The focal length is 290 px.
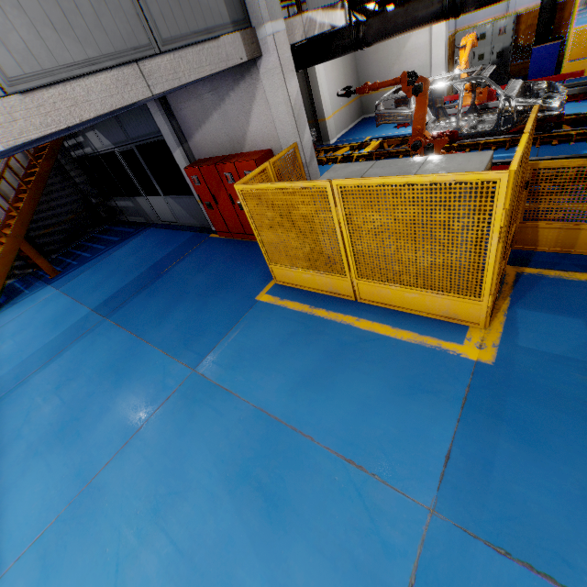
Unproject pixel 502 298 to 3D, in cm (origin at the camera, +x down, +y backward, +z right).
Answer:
(8, -446, 317)

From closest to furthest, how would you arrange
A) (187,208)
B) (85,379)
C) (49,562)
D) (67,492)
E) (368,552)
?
(368,552) → (49,562) → (67,492) → (85,379) → (187,208)

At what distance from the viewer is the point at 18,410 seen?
5.83 meters

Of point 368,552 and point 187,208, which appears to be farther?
point 187,208

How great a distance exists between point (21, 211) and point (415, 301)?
42.3 feet

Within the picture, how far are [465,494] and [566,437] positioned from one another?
47.2 inches

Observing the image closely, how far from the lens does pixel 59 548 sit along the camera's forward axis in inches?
142

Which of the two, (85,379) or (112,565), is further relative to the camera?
(85,379)

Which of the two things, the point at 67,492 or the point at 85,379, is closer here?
the point at 67,492

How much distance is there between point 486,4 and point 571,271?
17.1 ft

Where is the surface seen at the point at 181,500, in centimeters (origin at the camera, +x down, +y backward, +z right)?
(255, -362, -139)

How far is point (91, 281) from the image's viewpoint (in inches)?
382

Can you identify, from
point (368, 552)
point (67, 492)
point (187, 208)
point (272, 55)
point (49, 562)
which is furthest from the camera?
point (187, 208)

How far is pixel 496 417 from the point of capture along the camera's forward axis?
329cm

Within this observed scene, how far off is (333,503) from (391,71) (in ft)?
54.8

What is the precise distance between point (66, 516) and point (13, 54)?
18.0 ft

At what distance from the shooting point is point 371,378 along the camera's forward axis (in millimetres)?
4102

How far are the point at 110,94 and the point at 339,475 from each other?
5.37m

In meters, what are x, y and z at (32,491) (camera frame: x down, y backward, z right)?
(2.93, -4.34, -3.86)

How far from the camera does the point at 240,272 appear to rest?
7.29 meters

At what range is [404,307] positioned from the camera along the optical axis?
15.8ft

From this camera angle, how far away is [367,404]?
12.6ft

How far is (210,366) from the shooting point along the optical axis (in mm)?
5191
